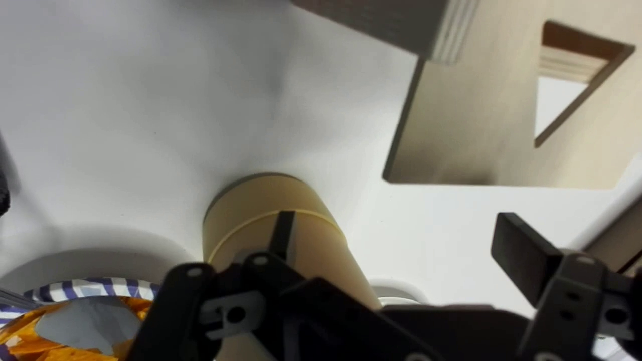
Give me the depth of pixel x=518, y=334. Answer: 8.7 cm
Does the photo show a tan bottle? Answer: yes
